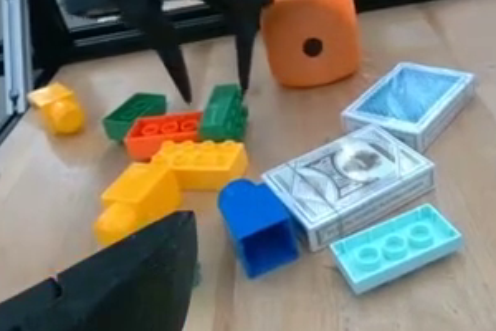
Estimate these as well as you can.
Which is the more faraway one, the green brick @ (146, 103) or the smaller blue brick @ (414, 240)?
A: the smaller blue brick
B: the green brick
B

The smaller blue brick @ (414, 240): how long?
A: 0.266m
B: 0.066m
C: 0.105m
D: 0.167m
B

